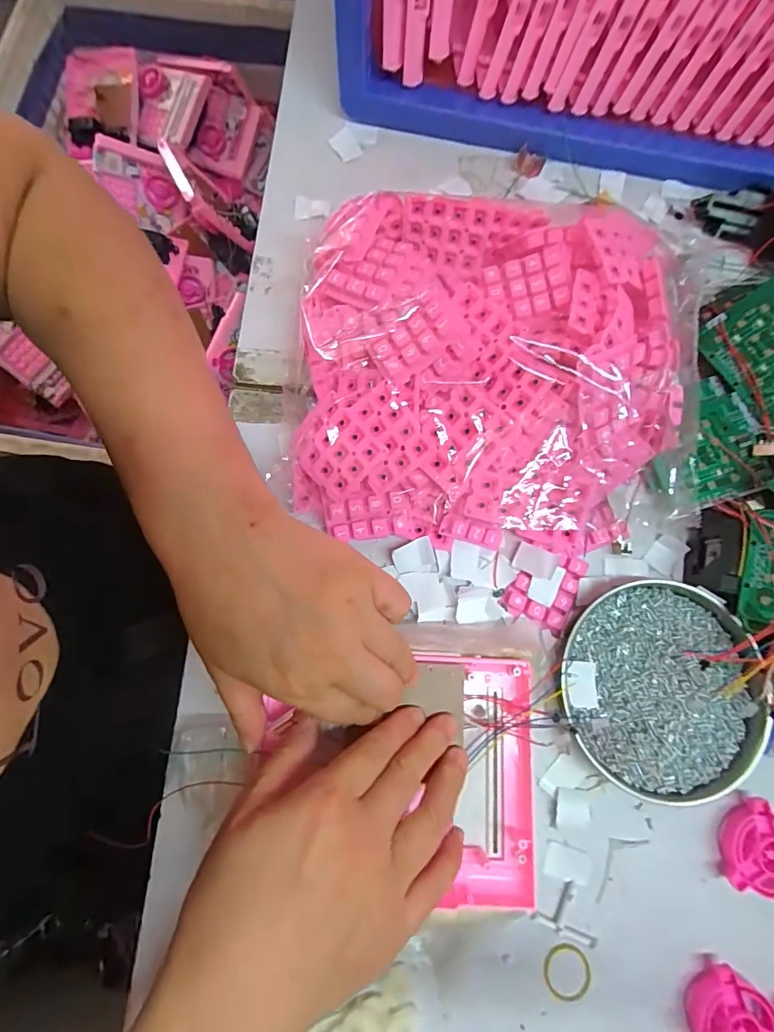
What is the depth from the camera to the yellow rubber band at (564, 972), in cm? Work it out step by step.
Edge pixels: (566, 942), (566, 1002)
True size across the view ~ 3.7 cm
Size in pixels = 1002 - 942 = 60 px
Focal length ~ 470 px
Depth = focal length * true size / size in pixels = 470 * 3.7 / 60 = 29.0 cm
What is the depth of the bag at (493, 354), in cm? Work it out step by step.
Edge pixels: (307, 369), (695, 369)
True size across the view ~ 26.5 cm
Size in pixels = 695 - 307 = 388 px
Depth = focal length * true size / size in pixels = 470 * 26.5 / 388 = 32.1 cm
